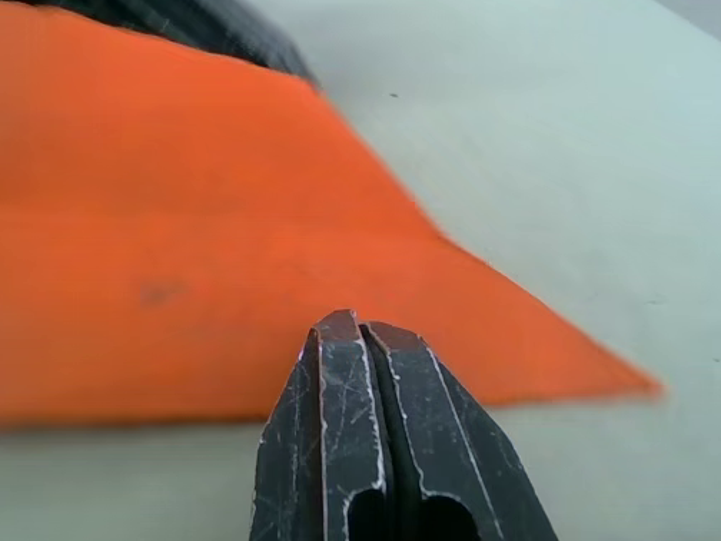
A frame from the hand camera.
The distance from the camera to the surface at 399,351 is 8 centimetres.
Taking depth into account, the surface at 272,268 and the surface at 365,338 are 4 centimetres apart.
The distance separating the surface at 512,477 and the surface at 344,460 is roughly 2 centimetres.
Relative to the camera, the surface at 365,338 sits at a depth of 8 centimetres.
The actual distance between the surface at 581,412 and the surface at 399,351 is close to 6 centimetres.
